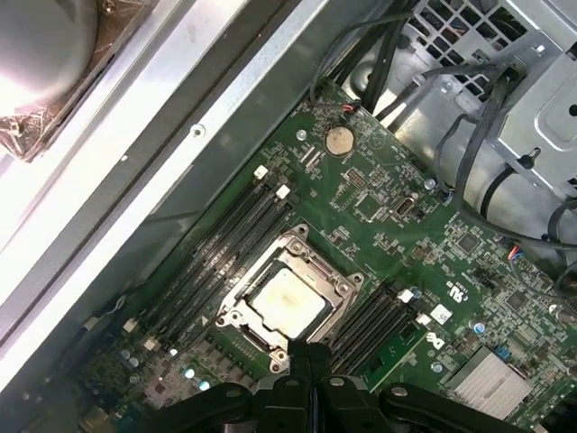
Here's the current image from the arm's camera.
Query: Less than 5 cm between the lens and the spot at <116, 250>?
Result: No.
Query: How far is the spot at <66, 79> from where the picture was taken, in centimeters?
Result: ~27 cm.
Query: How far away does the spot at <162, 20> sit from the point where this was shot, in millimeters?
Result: ~280 mm.
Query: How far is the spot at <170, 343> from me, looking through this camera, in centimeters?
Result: ~27 cm.
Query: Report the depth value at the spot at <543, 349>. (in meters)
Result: ~0.27 m.
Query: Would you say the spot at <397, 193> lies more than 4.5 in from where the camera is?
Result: Yes.
